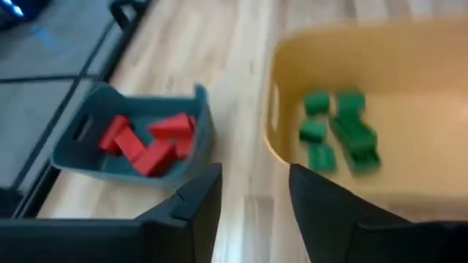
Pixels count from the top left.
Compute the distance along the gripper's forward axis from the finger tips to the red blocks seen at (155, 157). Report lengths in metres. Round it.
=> 0.20 metres along the approach axis.
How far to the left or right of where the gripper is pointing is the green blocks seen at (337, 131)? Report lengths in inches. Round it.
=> 5 inches to the right to line up with the green blocks seen at (337, 131).
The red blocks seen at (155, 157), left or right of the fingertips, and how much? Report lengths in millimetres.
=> My estimate is 125 millimetres to the left.
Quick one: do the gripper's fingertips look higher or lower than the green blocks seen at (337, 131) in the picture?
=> The gripper's fingertips are lower in the picture.
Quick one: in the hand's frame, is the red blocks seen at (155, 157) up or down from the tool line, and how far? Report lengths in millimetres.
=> The gripper's vertical error to the red blocks seen at (155, 157), expressed in its own frame, is 90 millimetres down.
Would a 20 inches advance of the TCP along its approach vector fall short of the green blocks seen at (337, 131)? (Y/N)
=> N
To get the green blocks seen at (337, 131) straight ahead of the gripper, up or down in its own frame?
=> In the gripper frame, the vertical direction toward the green blocks seen at (337, 131) is down.
